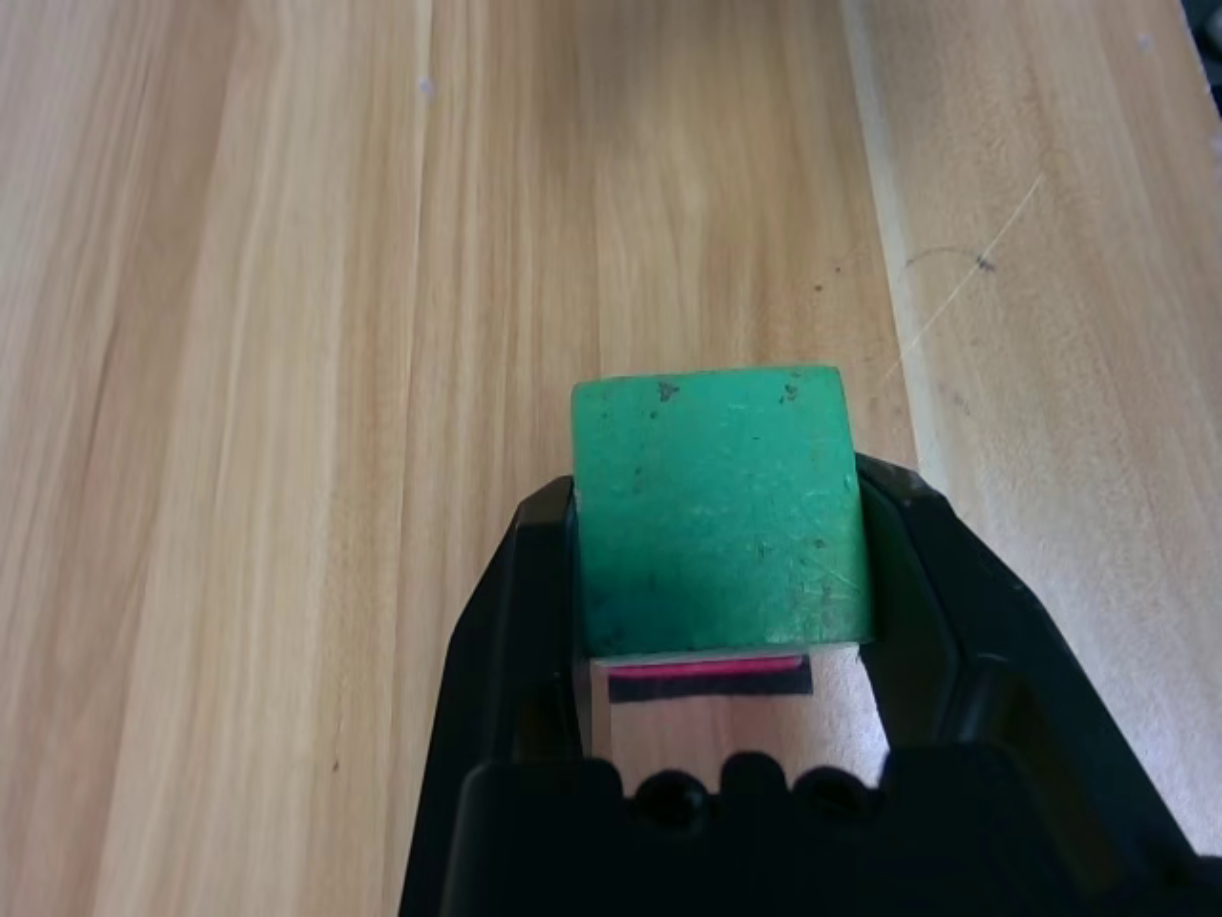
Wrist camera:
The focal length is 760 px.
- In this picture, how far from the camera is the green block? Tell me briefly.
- It's roughly 10.4 cm from the lens.
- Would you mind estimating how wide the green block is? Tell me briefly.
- Around 3.9 cm, I'd say.
